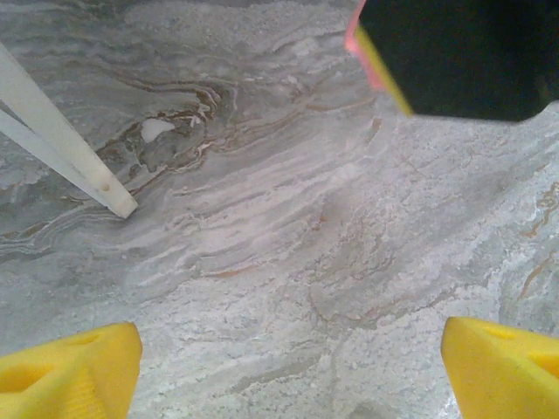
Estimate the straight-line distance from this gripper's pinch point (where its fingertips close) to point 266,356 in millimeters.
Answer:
90

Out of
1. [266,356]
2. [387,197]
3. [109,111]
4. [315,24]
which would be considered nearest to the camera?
[266,356]

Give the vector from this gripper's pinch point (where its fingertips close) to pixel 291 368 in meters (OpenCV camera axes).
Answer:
(0.002, 0.045, 0.078)

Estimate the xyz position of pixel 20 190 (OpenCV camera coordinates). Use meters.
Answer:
(-0.161, -0.012, 0.207)

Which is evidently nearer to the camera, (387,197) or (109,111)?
(387,197)

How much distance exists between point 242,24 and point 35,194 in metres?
0.198

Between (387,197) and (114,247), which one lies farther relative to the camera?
(387,197)

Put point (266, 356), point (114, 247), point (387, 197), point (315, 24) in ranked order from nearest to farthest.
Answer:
point (266, 356)
point (114, 247)
point (387, 197)
point (315, 24)

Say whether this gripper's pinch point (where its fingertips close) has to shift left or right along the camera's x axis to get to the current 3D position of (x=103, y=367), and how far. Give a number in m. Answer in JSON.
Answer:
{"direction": "left", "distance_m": 0.042}

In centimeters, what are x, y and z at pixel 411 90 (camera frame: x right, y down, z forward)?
(3.9, -3.7, 10.4)

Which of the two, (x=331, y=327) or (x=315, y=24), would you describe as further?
(x=315, y=24)

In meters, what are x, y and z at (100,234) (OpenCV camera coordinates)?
(-0.106, 0.014, 0.197)

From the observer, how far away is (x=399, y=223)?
20.7 centimetres

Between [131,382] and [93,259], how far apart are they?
12.3 centimetres

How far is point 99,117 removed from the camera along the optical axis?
233 mm

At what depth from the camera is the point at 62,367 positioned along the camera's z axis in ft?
0.220

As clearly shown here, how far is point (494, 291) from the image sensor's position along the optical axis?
19.2 cm

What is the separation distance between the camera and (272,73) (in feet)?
0.840

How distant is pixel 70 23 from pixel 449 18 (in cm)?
30.3

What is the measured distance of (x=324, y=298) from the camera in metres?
0.187

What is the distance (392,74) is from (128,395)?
11.8 cm

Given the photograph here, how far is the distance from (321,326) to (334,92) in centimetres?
16.4

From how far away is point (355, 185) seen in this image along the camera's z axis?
217 mm

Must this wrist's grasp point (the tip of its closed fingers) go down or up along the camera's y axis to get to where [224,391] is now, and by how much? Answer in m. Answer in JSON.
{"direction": "down", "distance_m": 0.053}

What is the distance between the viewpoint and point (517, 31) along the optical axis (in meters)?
0.077

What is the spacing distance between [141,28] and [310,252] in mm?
227

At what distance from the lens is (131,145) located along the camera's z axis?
22.4cm
